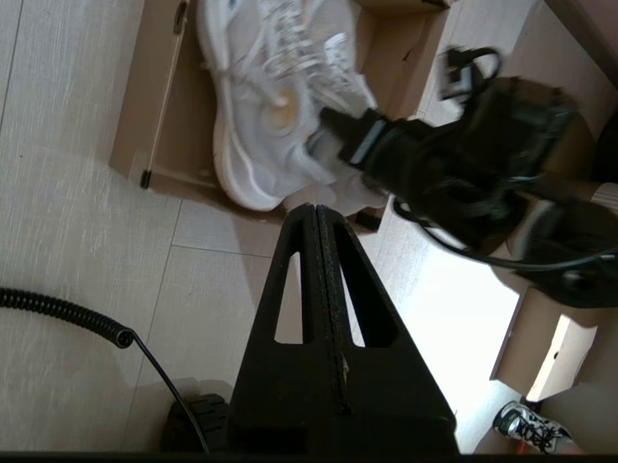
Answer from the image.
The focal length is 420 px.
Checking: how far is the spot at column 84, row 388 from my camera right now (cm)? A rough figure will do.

49 cm

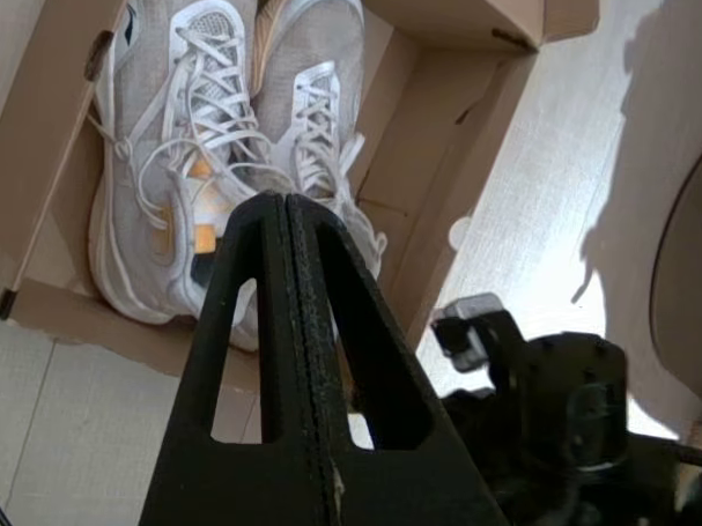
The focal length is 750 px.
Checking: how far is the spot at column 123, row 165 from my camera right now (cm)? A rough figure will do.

46 cm

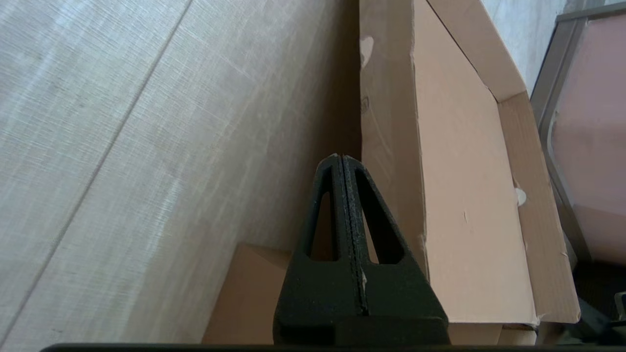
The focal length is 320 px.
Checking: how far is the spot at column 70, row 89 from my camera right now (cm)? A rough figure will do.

15 cm

